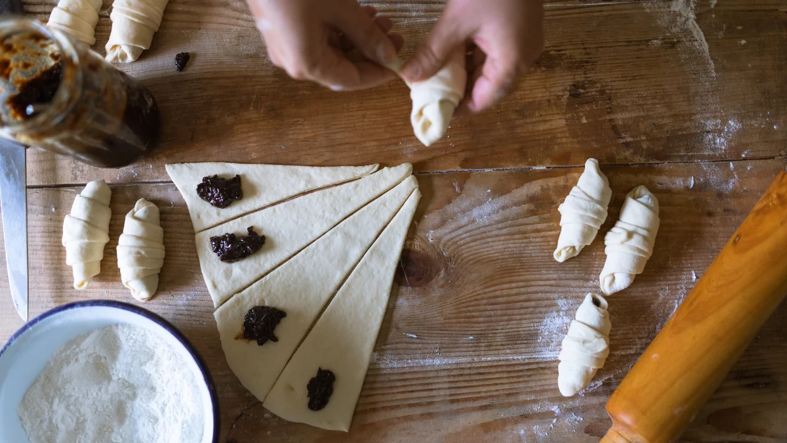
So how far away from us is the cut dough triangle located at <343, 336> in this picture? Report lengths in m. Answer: 0.403
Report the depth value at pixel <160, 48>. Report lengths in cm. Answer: 43.3
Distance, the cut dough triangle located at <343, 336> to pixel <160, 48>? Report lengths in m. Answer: 0.260
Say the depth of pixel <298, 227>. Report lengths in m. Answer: 0.413
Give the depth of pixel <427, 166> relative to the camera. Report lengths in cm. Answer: 42.1
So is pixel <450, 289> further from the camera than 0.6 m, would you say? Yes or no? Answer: No.
